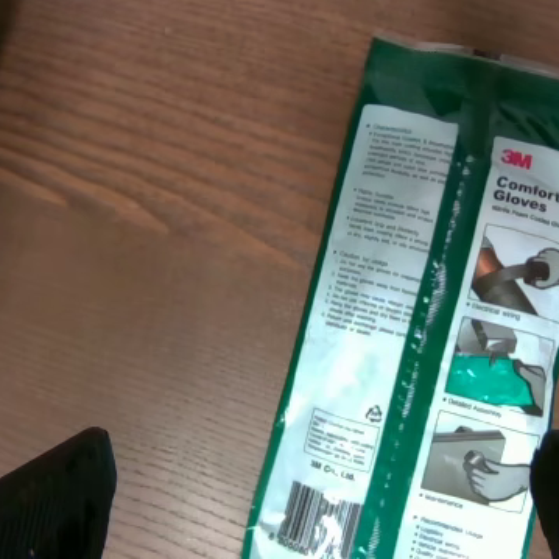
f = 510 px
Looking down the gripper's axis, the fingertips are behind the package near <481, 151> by 188 millimetres.
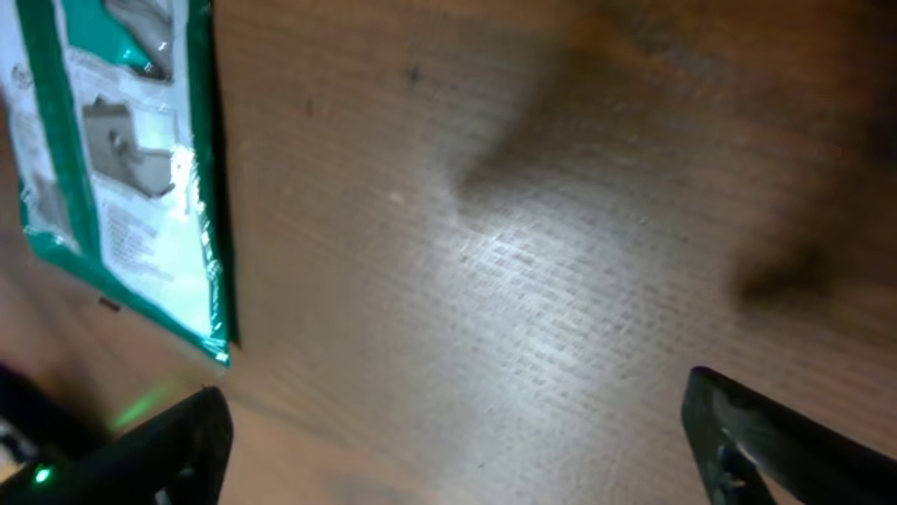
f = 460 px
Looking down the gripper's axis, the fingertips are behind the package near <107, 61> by 88 millimetres.
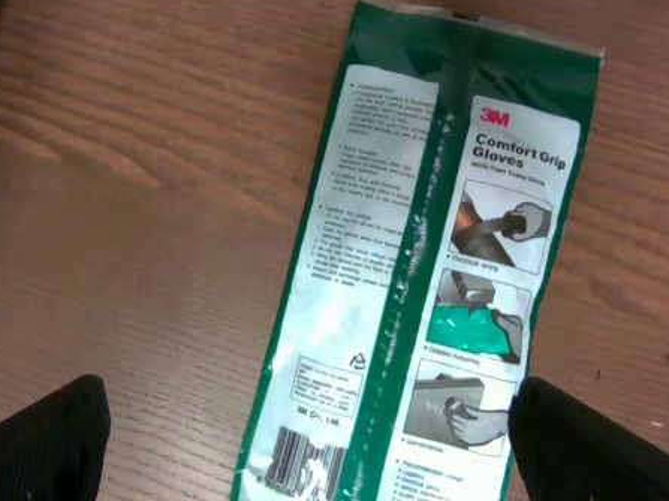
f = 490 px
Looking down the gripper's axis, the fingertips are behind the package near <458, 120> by 184 millimetres.
